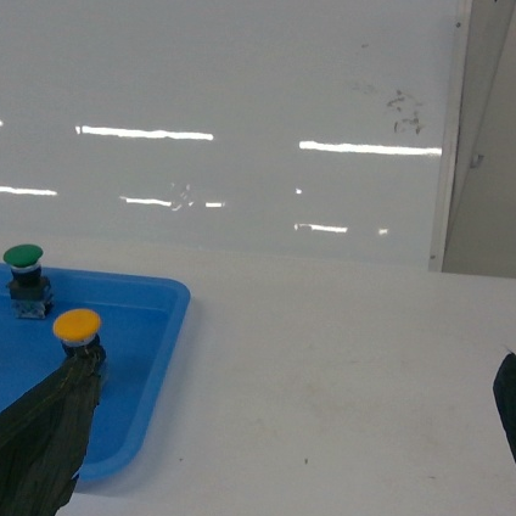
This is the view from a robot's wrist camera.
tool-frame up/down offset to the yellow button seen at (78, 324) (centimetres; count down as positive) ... 17.9
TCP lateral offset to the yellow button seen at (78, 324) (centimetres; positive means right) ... -15.7
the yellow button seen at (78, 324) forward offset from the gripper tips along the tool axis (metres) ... 0.247
